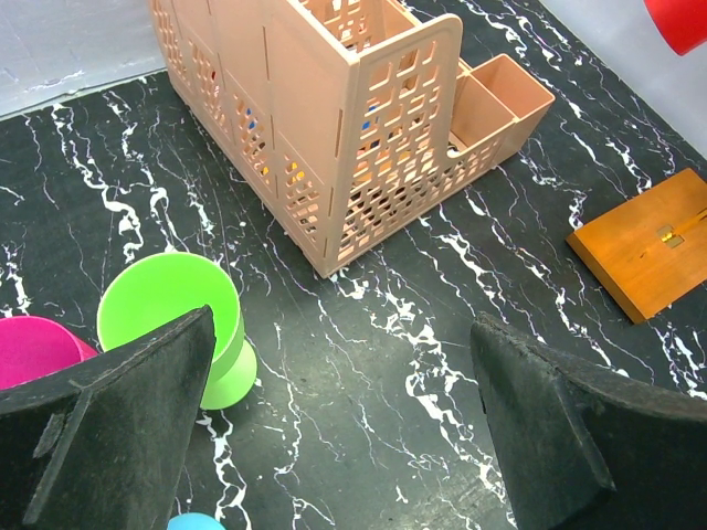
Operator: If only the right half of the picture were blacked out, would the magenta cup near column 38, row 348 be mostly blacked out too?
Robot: No.
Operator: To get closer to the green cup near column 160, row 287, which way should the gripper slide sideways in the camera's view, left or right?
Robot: Left.
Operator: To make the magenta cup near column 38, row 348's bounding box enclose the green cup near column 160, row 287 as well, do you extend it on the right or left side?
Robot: Right.
